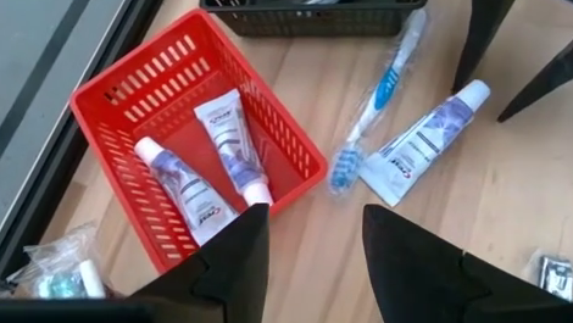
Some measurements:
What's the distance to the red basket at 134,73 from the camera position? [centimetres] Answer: The depth is 28 centimetres.
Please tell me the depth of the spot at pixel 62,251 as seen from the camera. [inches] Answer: 8 inches from the camera.
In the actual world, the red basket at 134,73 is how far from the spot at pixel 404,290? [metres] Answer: Around 0.25 metres.
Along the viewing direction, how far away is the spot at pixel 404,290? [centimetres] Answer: Estimated at 8 centimetres.
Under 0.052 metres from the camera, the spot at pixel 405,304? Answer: No
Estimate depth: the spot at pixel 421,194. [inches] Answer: Maybe 10 inches.
